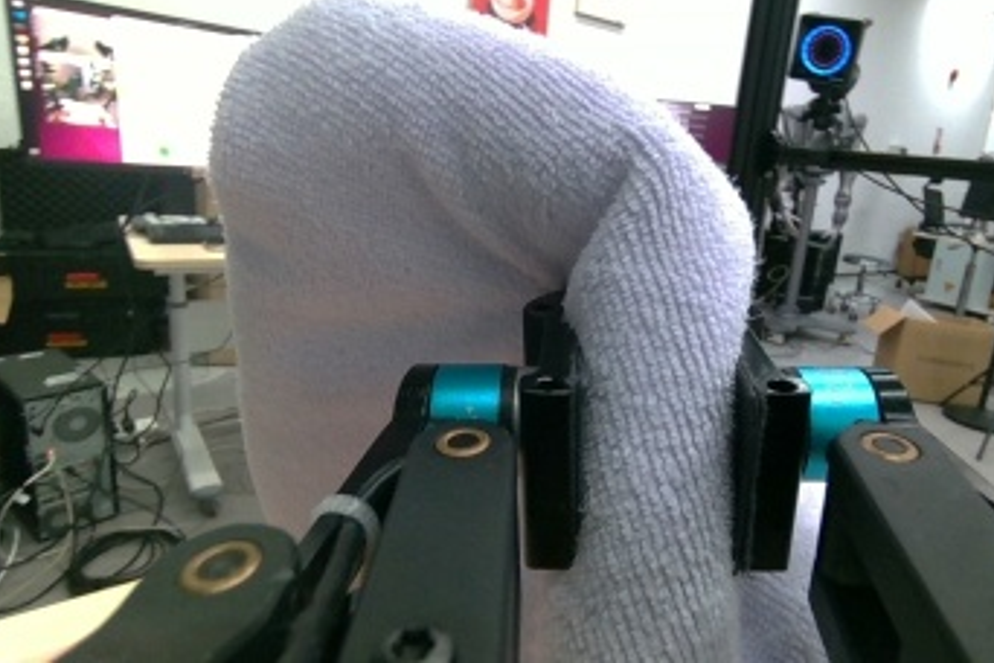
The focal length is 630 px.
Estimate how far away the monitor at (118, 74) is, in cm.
147.0
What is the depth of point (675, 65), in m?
3.775
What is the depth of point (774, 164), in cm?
151.8
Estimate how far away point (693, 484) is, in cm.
7.9
